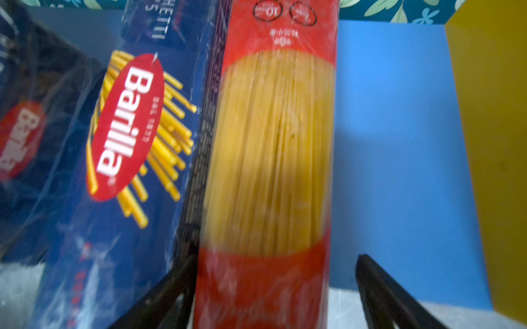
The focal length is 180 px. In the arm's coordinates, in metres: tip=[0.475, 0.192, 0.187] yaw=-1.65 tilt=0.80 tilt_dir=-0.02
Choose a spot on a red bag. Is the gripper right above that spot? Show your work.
Red bag: pixel (271, 142)
Where the gripper would land: (273, 263)
Gap right in the picture: about -0.001 m
Gap up in the picture: about 0.058 m
Picture right, in the arm's axes = (cos(yaw), sin(yaw)) = (cos(-1.65), sin(-1.65)) = (-0.079, -0.997)
Picture up, in the arm's axes = (-sin(yaw), cos(yaw)) = (0.997, -0.079)
Move = gap right * picture right + gap up * picture up = -0.001 * (-0.079, -0.997) + 0.058 * (0.997, -0.079) = (0.058, -0.004) m
Target = tip + move = (0.475, 0.192) + (0.058, -0.004) = (0.533, 0.188) m
Distance to move = sqrt(0.058^2 + (-0.004)^2) = 0.058 m
Lined up (within 0.02 m)? 0.058 >= 0.02, so no
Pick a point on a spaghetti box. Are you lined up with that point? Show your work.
Spaghetti box: pixel (128, 128)
Where the gripper would land: (273, 263)
Gap right in the picture: about -0.076 m
Gap up in the picture: about 0.063 m
Picture right, in the arm's axes = (cos(yaw), sin(yaw)) = (cos(-1.65), sin(-1.65)) = (-0.079, -0.997)
Picture up, in the arm's axes = (-sin(yaw), cos(yaw)) = (0.997, -0.079)
Move = gap right * picture right + gap up * picture up = -0.076 * (-0.079, -0.997) + 0.063 * (0.997, -0.079) = (0.069, 0.071) m
Target = tip + move = (0.475, 0.192) + (0.069, 0.071) = (0.544, 0.263) m
Distance to move = sqrt(0.069^2 + 0.071^2) = 0.099 m
Lined up (within 0.02 m)? 0.099 >= 0.02, so no
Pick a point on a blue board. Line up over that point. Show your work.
Blue board: pixel (399, 142)
Where the gripper would land: (273, 263)
Gap right in the picture: about 0.085 m
Gap up in the picture: about 0.067 m
Picture right, in the arm's axes = (cos(yaw), sin(yaw)) = (cos(-1.65), sin(-1.65)) = (-0.079, -0.997)
Picture up, in the arm's axes = (-sin(yaw), cos(yaw)) = (0.997, -0.079)
Move = gap right * picture right + gap up * picture up = 0.085 * (-0.079, -0.997) + 0.067 * (0.997, -0.079) = (0.060, -0.090) m
Target = tip + move = (0.475, 0.192) + (0.060, -0.090) = (0.535, 0.102) m
Distance to move = sqrt(0.060^2 + (-0.090)^2) = 0.108 m
Lined up before moving (within 0.02 m)? 0.108 >= 0.02, so no
